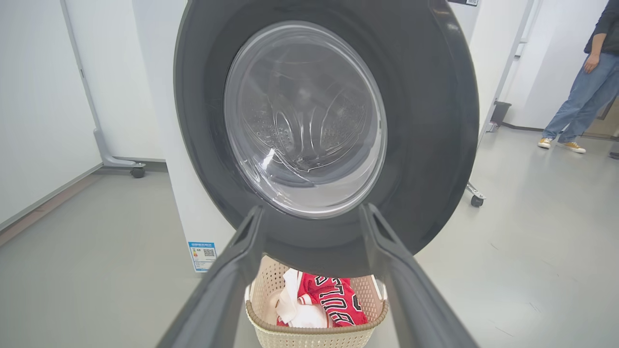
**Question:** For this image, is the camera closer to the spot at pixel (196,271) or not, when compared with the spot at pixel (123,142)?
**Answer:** Yes.

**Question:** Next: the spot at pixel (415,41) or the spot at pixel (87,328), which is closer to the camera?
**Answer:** The spot at pixel (415,41).

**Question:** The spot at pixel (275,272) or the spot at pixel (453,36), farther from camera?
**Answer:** The spot at pixel (275,272).

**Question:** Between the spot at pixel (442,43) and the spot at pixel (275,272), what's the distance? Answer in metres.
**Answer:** Approx. 0.530 meters.

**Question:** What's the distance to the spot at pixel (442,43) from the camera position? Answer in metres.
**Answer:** Approx. 0.229 meters.

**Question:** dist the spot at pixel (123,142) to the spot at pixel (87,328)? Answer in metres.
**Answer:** Approx. 0.883 meters.

